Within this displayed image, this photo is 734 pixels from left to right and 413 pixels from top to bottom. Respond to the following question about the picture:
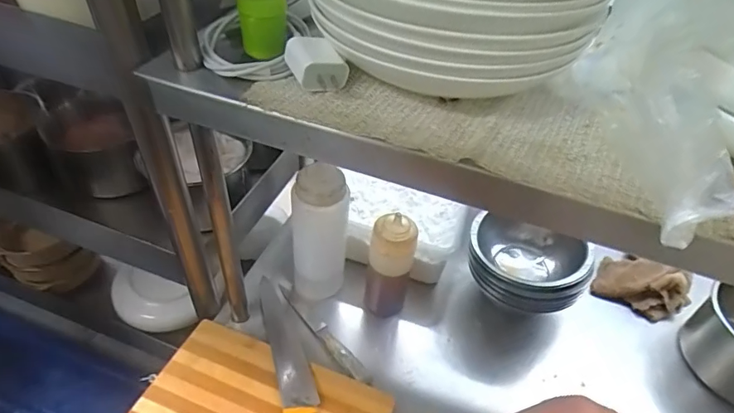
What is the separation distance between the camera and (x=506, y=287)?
2.214 feet

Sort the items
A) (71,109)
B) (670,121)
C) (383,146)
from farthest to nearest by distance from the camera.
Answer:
(71,109) > (383,146) > (670,121)

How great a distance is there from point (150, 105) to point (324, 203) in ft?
0.798

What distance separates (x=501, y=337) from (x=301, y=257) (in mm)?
337

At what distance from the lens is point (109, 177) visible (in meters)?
0.805

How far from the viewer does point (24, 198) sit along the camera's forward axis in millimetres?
702

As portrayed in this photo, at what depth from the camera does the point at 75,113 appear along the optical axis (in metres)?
0.818

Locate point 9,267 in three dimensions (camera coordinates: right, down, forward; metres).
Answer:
(-0.709, 0.121, 0.943)

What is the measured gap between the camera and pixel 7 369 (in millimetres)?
926

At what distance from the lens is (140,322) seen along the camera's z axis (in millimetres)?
935

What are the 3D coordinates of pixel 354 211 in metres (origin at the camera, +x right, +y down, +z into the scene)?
(-0.023, 0.010, 0.897)

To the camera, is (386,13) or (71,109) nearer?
(386,13)

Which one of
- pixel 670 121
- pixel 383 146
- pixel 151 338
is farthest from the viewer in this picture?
pixel 151 338

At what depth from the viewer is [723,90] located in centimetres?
34.2

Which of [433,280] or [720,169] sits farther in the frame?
[433,280]

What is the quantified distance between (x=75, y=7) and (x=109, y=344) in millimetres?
873

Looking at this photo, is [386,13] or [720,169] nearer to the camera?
[720,169]

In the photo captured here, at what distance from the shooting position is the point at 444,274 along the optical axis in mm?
806

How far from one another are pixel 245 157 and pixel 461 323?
1.419ft

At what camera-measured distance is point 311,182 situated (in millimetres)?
609

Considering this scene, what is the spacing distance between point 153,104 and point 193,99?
47 millimetres

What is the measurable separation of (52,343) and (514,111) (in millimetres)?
999

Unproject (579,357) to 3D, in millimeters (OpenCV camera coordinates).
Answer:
(336, 239, 753)
